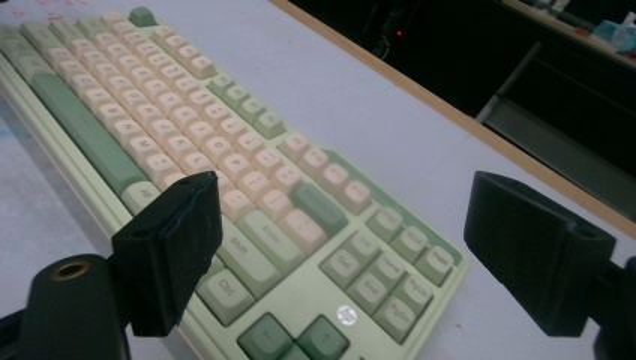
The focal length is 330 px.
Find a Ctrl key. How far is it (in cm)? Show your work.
Location: (225, 296)
Opposite edges: (211, 278), (240, 314)
Size in the image = sqrt((240 - 211)**2 + (314 - 278)**2) = 46 px
Real size ~ 2.2 cm
Depth = focal length * real size / size in the image = 330 * 2.2 / 46 = 15.8 cm
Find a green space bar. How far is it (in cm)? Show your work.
Location: (120, 173)
Opposite edges: (74, 140), (98, 121)
Size in the image = sqrt((98 - 74)**2 + (140 - 121)**2) = 31 px
Real size ~ 1.8 cm
Depth = focal length * real size / size in the image = 330 * 1.8 / 31 = 19.2 cm
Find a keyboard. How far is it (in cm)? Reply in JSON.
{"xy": [330, 282], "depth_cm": 17.6}
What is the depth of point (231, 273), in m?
0.161
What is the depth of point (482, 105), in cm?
155.6
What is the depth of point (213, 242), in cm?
9.3
